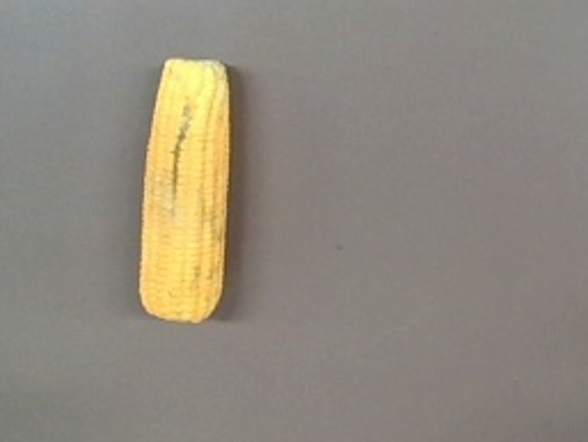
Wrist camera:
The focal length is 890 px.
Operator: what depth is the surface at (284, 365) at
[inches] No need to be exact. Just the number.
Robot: 23
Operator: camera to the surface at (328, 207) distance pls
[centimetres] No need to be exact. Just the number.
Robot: 56
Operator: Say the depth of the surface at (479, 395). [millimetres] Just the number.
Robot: 564
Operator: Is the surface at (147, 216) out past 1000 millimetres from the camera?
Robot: No
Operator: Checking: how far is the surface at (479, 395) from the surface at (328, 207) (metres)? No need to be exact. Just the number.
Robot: 0.16
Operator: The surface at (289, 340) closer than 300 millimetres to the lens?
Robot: No
